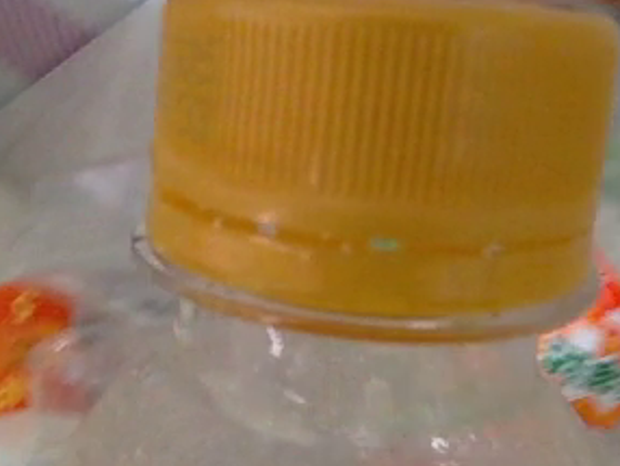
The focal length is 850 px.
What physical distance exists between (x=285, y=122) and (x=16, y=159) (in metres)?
0.640

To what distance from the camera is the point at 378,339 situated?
0.201ft

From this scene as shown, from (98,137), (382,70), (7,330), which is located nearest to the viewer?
(382,70)

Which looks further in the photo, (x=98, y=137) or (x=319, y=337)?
(x=98, y=137)

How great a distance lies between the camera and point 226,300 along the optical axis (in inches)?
2.51

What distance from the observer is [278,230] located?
6.1cm

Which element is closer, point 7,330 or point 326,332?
point 326,332

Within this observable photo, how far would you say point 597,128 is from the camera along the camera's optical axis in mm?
66

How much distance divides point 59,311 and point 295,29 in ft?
1.414

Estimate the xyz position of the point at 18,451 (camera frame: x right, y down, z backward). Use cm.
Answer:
(-14.6, 10.9, -41.9)

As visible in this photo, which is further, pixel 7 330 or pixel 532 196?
pixel 7 330

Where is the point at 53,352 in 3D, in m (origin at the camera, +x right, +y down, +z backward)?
(-0.131, 0.061, -0.429)

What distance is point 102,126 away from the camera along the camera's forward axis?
0.573 meters

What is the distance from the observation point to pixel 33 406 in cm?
42.5

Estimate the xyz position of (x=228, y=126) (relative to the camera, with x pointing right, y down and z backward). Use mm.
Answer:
(-6, -8, -62)

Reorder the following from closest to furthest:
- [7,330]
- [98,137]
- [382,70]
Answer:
[382,70], [7,330], [98,137]

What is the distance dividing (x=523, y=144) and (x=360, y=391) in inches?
0.84

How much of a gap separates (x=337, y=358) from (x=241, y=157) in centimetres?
1.6

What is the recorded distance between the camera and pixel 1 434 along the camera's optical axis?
424 millimetres

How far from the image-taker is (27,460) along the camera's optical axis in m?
0.416

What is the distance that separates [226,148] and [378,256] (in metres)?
0.014

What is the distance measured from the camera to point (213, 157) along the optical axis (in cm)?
6.3
